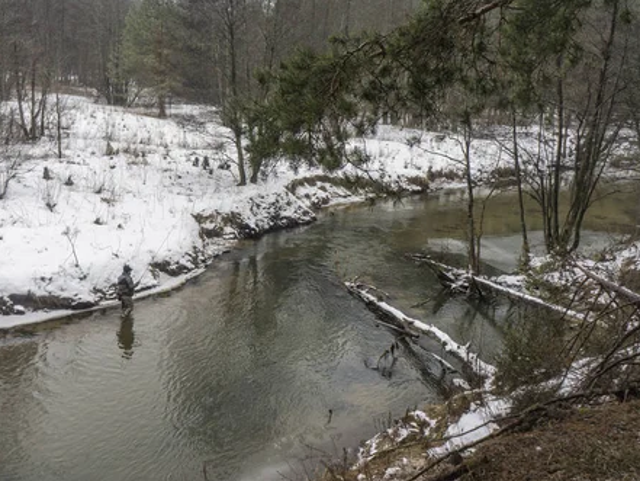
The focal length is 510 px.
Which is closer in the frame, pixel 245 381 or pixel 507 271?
pixel 245 381

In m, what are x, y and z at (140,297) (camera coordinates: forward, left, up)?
(11.88, 4.18, -1.32)

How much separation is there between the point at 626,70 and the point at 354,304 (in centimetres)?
900

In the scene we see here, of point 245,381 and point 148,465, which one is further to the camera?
point 245,381

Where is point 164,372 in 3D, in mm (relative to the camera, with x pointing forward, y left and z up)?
(8656, 2630, -2237)

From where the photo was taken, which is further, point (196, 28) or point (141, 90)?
point (141, 90)

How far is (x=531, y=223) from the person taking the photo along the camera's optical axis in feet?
67.0

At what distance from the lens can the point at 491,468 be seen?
9.90 feet

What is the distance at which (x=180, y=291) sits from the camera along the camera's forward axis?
12384 millimetres

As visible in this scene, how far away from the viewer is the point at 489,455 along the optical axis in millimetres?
3144

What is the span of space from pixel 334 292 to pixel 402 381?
13.2 feet

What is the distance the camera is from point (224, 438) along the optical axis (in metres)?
7.06

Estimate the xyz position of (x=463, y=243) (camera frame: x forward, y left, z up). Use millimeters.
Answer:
(16737, -4683, -96)

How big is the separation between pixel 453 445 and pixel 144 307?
821 centimetres

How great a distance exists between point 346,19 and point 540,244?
25125 mm

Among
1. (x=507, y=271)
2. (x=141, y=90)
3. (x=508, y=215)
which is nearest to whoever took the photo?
(x=507, y=271)

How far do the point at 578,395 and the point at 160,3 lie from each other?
35.4 metres

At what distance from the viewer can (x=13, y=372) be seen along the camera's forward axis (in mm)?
8591

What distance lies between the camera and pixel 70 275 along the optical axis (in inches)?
452

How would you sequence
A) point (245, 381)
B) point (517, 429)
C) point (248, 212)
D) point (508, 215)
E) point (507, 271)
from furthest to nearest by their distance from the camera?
point (508, 215), point (248, 212), point (507, 271), point (245, 381), point (517, 429)

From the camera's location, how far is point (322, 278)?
43.6 feet

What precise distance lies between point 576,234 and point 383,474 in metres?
9.81

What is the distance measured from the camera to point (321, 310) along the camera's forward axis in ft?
37.1
